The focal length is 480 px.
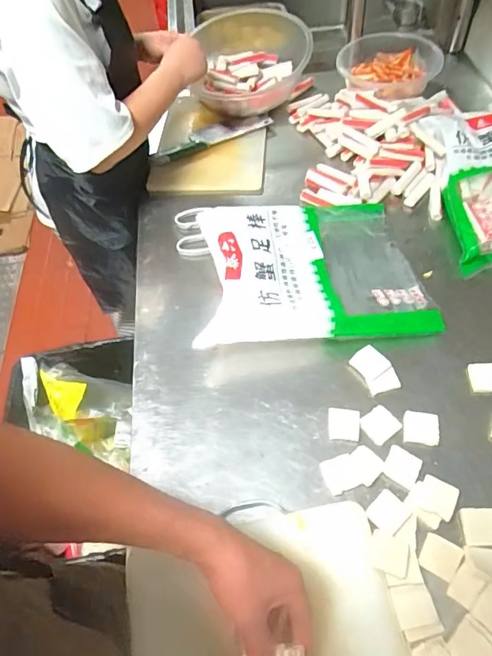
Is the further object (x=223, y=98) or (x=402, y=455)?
(x=223, y=98)

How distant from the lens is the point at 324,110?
3.425ft

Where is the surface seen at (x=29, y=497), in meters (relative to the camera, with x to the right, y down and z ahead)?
(-0.170, 0.133, 0.375)

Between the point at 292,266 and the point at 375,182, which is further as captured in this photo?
the point at 375,182

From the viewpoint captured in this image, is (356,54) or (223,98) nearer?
(223,98)

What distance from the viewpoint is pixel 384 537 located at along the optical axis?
0.568m

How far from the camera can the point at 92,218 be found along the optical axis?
3.172ft

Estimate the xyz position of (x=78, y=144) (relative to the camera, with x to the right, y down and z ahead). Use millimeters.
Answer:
(-280, -306, 797)

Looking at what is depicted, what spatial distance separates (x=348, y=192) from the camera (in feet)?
3.030

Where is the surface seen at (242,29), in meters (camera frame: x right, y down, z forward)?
(-0.012, -0.881, 1.407)

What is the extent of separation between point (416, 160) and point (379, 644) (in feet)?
2.672

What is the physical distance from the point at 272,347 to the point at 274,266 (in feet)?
0.420

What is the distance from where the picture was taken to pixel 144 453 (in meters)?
0.680

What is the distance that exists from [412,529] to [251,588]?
0.250 meters

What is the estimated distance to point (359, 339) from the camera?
0.735 metres

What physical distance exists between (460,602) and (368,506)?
0.447 feet

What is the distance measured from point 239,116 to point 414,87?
1.309 feet

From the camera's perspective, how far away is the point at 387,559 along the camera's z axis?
21.85 inches

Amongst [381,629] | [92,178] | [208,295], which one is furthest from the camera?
[92,178]

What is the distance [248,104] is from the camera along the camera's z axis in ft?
3.501

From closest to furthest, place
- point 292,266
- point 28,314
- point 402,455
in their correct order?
point 402,455, point 292,266, point 28,314

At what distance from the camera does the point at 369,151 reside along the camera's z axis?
95.5 centimetres

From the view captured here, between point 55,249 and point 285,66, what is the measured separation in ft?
4.417
